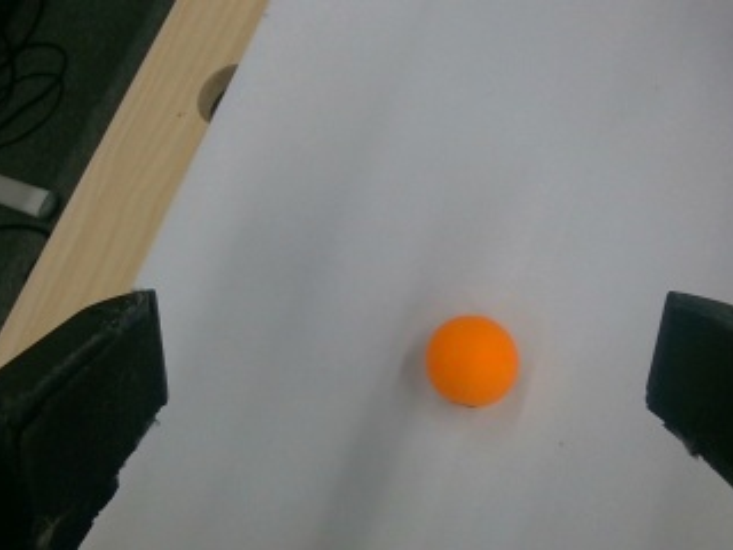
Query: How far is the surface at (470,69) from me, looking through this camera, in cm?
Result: Estimated at 28.8 cm.
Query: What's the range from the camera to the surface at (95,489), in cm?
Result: About 6.5 cm from the camera.
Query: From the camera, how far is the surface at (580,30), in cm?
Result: 28.0 cm or so.
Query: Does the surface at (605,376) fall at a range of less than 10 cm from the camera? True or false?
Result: False
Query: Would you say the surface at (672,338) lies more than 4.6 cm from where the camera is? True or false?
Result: True
